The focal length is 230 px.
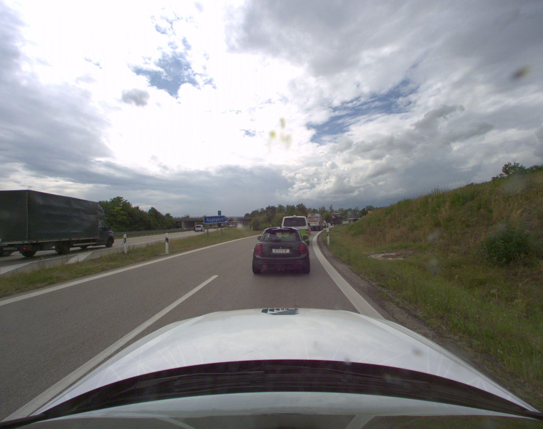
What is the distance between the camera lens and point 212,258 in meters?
10.0

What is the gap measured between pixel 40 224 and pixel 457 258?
18139 mm

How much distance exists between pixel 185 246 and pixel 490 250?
15846 mm

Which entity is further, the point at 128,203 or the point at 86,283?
the point at 128,203

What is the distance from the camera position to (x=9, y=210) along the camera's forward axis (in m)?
10.2

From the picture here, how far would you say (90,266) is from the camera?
7996mm

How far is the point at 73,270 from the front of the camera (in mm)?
7338

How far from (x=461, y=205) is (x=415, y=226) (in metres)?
2.29

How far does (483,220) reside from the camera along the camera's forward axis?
8.25m

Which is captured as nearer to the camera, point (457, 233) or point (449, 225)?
point (457, 233)

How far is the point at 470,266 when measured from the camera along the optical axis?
614 cm

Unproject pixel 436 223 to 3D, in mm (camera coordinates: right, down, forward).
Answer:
(8070, 441, 10838)

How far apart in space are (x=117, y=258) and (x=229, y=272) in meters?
6.62

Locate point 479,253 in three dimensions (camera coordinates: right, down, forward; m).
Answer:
(6.26, 1.16, 6.60)

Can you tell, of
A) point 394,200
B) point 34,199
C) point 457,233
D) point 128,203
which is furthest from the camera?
point 128,203

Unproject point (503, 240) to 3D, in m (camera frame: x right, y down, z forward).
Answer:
(6.39, 0.69, 6.04)

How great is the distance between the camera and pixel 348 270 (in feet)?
23.8

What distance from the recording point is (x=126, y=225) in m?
75.2

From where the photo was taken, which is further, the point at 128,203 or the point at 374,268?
the point at 128,203

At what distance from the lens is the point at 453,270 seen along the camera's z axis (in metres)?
6.39

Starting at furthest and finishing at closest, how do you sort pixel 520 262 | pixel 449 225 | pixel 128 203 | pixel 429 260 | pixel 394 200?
pixel 128 203, pixel 394 200, pixel 449 225, pixel 429 260, pixel 520 262

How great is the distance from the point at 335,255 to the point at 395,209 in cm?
1203

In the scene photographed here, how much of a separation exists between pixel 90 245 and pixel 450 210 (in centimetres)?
2171
